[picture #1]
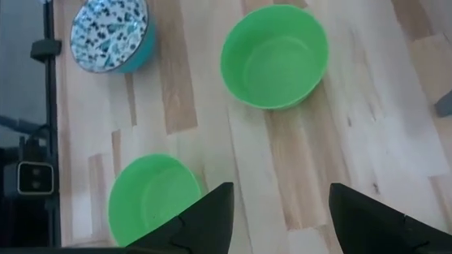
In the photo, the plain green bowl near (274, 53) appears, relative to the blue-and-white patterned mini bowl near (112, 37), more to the right.
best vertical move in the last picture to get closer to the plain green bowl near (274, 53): up
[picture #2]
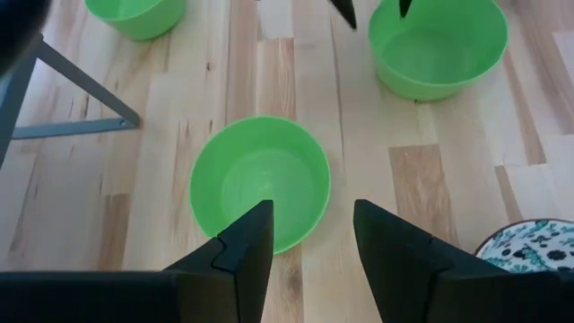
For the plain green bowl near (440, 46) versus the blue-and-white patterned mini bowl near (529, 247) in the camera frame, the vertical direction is up.
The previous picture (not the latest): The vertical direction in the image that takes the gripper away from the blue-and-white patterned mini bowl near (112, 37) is down.
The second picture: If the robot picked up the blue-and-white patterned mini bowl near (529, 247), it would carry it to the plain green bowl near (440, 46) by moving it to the left in the frame.
